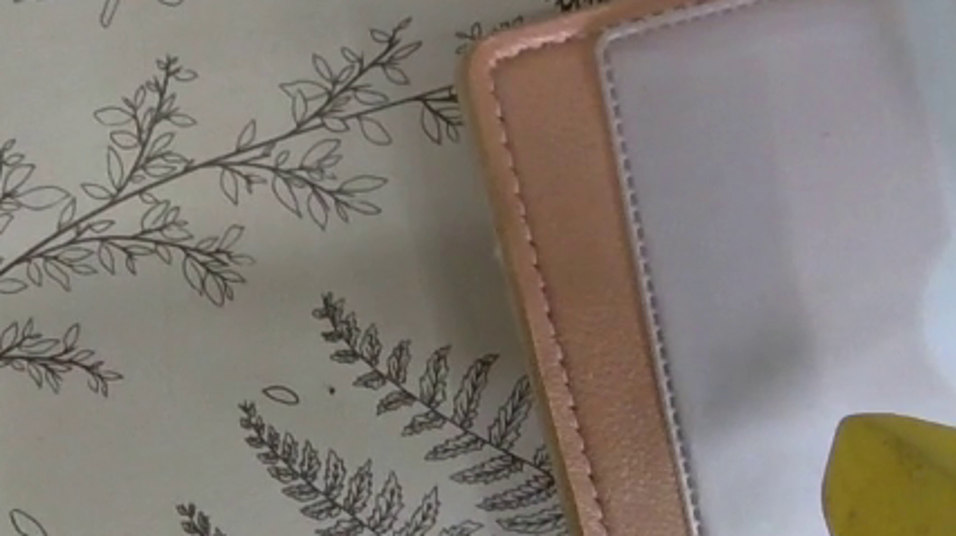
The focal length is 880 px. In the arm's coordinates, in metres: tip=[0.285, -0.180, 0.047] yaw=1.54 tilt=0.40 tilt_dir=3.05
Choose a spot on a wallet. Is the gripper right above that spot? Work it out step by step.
Wallet: at (788, 180)
Going straight down, the gripper lands at: (385, 374)
Offset right in the picture ≈ 0.057 m
Offset up in the picture ≈ 0.028 m
Picture right, in the arm's axes = (cos(yaw), sin(yaw)) = (cos(1.54), sin(1.54)) = (0.031, 1.000)
Picture up, in the arm's axes = (-sin(yaw), cos(yaw)) = (-1.000, 0.031)
Move = offset right × picture right + offset up × picture up = 0.057 × (0.031, 1.000) + 0.028 × (-1.000, 0.031) = (-0.026, 0.058) m
New position = tip + move = (0.285, -0.180) + (-0.026, 0.058) = (0.259, -0.122) m
Distance to move = √((-0.026)² + 0.058²) = 0.064 m
Lined up (within 0.02 m)? 0.064 ≥ 0.02, so no
